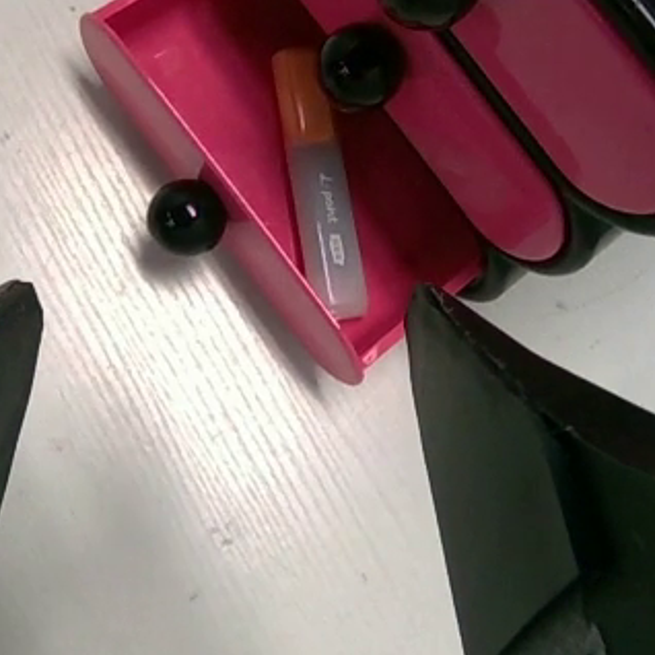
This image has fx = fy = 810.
Input: Depth to the bottom drawer, please. In centimeters, please.
Output: About 35.0 cm.
Input: What is the true length of the orange-grey marker, not its size in pixels, in centimeters?
Output: About 11.8 cm.
Input: I need the width of the orange-grey marker. In centimeters, please.
Output: About 2.3 cm.
Input: How far apart, point to point, are the bottom drawer at (196,79) and the orange-grey marker at (322,204), in centimeters?
Output: About 7.8 cm.
